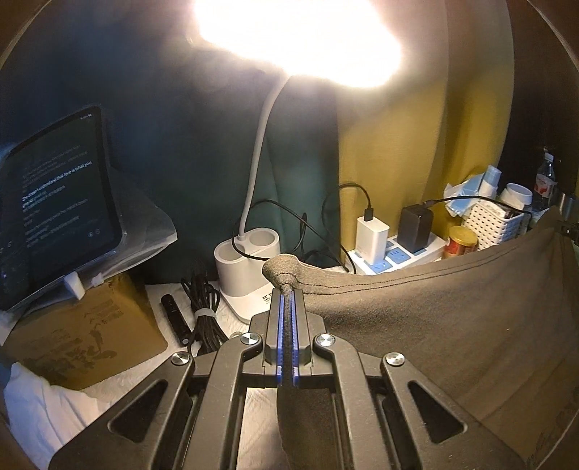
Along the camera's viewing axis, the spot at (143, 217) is 6.6 inches out.
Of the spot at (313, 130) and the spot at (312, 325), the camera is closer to the spot at (312, 325).
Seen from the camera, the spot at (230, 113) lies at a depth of 7.6 inches.
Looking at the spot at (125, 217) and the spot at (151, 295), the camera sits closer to the spot at (125, 217).
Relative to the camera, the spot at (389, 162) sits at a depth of 10.4 inches.
